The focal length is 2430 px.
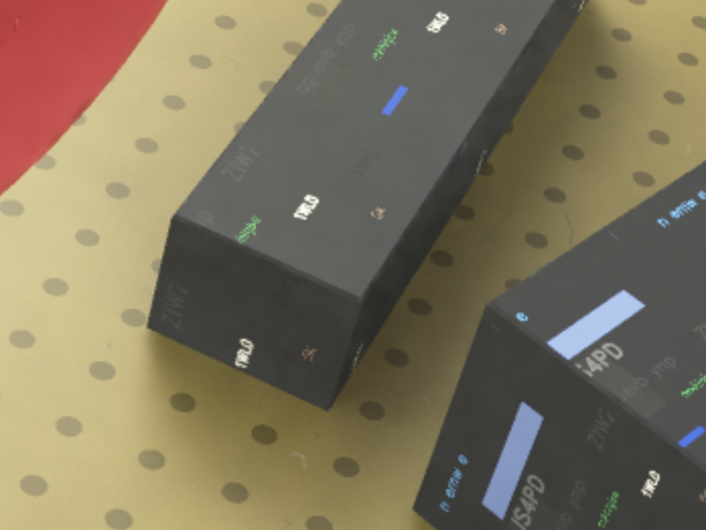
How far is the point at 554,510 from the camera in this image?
498 millimetres

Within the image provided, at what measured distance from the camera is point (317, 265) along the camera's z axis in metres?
0.527

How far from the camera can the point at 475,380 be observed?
1.636ft

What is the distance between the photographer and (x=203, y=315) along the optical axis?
54.2cm

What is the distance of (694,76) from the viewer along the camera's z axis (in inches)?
26.49

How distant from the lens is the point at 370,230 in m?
0.540

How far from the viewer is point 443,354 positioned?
0.568 m

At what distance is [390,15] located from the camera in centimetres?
60.1
